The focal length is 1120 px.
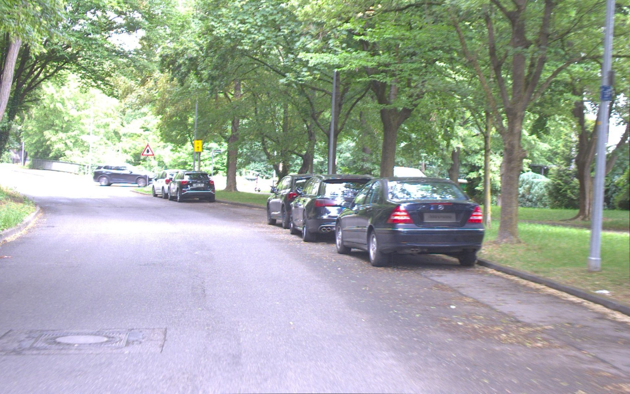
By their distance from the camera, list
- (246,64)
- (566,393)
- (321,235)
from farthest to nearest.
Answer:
(246,64), (321,235), (566,393)

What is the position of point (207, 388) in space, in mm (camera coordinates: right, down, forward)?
(-746, 1370, 7940)

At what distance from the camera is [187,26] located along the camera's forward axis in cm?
5079

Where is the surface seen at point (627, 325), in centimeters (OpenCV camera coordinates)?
(320, 134, 1142)

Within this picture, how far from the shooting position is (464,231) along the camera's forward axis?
55.6 ft

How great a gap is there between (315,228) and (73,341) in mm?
13862

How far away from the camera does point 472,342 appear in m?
10.1

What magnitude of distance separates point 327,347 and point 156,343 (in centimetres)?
148

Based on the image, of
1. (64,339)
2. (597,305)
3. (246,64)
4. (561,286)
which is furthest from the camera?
(246,64)

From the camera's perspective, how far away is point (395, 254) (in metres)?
17.3

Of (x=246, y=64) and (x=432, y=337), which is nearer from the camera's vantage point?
(x=432, y=337)

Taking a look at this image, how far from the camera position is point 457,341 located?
1008cm

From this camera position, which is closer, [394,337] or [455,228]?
[394,337]

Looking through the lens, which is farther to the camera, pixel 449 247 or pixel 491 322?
pixel 449 247

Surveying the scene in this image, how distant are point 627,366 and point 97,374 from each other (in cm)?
413

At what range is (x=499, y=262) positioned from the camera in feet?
58.8

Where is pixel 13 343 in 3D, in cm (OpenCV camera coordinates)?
(-260, 130, 977)

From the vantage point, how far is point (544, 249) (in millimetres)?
19600

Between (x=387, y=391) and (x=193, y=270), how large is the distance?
32.0 feet

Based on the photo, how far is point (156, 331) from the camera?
34.4 ft

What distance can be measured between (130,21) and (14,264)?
36.7 metres

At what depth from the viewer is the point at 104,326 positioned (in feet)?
35.8

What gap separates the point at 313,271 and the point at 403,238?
57.8 inches
